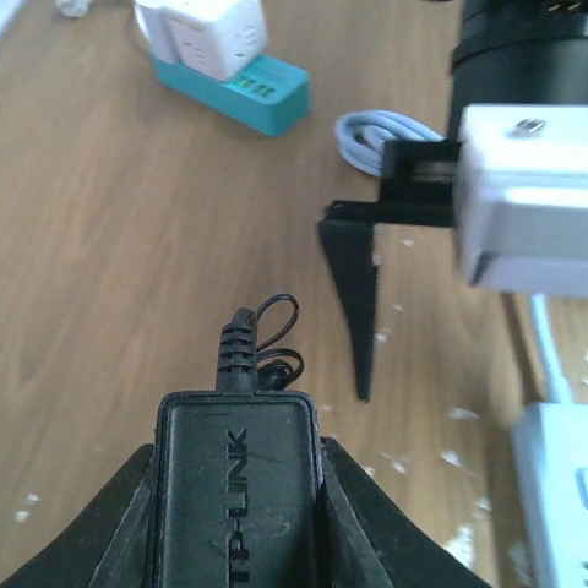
Drawing a vertical line through the white power strip at (571,462), how many of the blue cube socket at (266,97) and the white power strip at (571,462) lie strictly to its left in the picture: none or one?
(a) none
(b) one
Answer: (b)
If someone behind the camera can't find the blue cube socket at (266,97), should I say check to the right or left of the white power strip at (571,462)?
(a) right
(b) left
Answer: (b)
